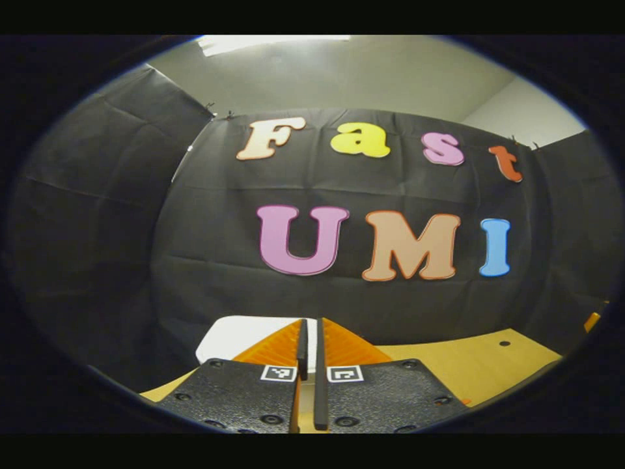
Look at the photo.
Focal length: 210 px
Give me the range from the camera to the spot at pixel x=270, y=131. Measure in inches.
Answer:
31.5
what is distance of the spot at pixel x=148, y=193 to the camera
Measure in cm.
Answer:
65.3
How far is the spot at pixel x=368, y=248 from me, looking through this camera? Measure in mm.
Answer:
653
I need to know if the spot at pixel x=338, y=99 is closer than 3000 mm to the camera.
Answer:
Yes.
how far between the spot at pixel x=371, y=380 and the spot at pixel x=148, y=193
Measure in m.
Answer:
0.977
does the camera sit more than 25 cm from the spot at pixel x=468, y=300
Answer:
Yes.
